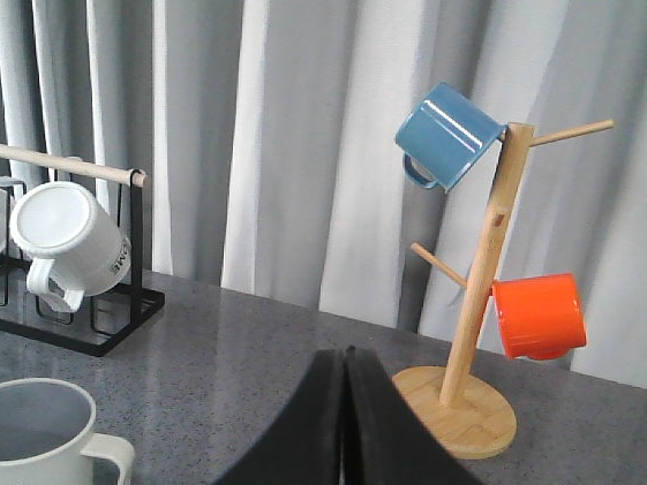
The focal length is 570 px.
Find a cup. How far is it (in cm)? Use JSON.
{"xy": [539, 308], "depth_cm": 49.0}
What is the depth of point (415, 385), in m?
0.588
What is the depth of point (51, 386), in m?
0.382
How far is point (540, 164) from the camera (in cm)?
61.5
